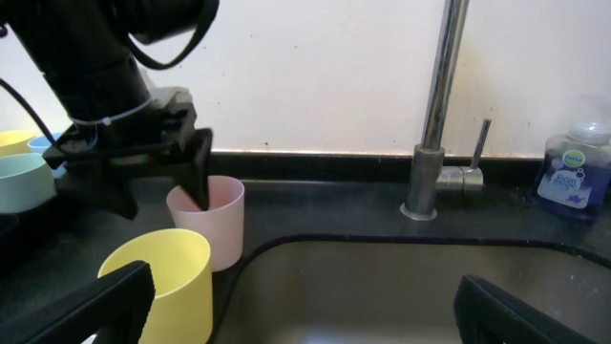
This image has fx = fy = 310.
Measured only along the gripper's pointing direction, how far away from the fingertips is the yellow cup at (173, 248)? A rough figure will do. ~13 cm
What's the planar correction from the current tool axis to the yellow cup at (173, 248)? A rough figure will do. left by 11 cm, then down by 10 cm
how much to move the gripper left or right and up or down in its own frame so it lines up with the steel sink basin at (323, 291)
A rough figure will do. right by 2 cm, then down by 19 cm
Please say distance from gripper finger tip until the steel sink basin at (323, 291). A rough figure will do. ~25 cm
